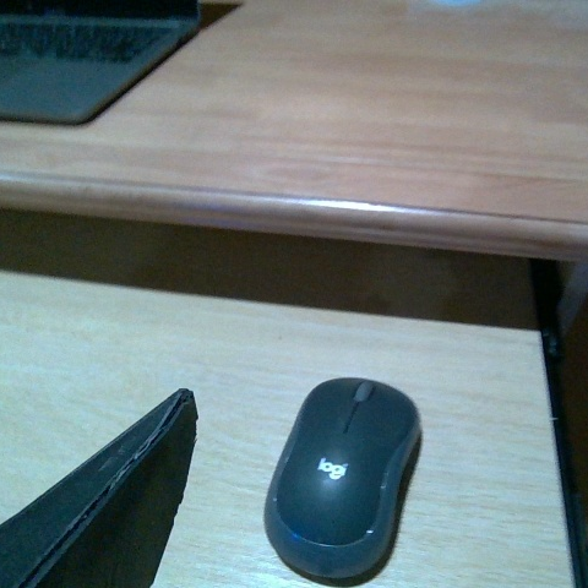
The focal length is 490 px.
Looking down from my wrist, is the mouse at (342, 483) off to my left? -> yes
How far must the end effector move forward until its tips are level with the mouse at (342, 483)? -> It's 58 mm.
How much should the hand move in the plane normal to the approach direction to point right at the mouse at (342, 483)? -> Shift 12 mm left and 93 mm down.
